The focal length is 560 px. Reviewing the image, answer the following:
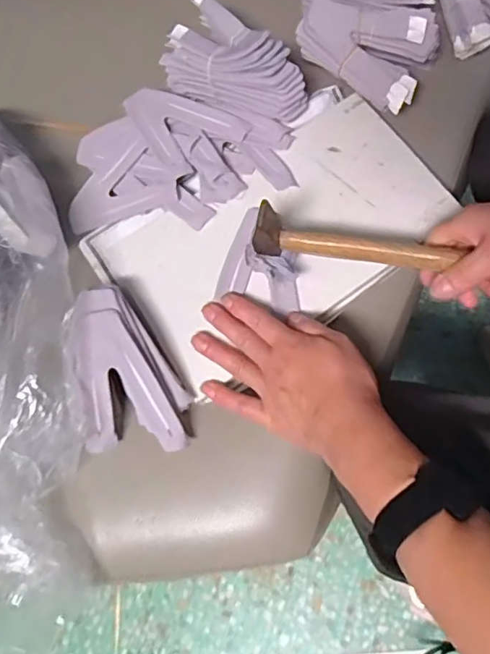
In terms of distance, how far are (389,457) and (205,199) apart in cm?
28.5

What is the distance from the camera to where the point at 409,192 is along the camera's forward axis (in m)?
0.48

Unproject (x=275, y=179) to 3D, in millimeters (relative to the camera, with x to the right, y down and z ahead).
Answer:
(28, -137, 501)

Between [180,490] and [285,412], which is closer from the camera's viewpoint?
[285,412]

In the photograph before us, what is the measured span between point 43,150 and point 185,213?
6.93 inches

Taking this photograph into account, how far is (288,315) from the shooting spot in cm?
46.8

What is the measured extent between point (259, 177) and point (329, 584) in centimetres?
53.6

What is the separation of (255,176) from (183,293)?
0.12m

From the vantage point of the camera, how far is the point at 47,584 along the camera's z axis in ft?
1.50

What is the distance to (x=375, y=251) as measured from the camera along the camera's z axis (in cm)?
41.8

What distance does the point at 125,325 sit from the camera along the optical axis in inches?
18.23

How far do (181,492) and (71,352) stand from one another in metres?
0.14

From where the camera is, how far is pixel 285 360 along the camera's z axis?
42.7 cm

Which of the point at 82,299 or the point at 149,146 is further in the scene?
the point at 149,146

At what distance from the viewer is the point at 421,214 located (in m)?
0.47

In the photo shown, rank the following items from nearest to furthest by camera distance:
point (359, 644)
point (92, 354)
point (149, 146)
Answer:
point (92, 354)
point (149, 146)
point (359, 644)

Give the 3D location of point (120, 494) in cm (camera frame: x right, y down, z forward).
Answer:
(-9.5, 12.7, 48.5)

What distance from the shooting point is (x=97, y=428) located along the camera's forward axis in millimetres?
472

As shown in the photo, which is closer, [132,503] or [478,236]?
[478,236]

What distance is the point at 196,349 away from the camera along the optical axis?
476 millimetres

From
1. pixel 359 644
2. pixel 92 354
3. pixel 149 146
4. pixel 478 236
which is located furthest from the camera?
pixel 359 644

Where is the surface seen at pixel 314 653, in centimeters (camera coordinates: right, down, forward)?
(9.0, 38.5, 74.2)

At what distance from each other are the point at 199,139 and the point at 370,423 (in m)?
0.31
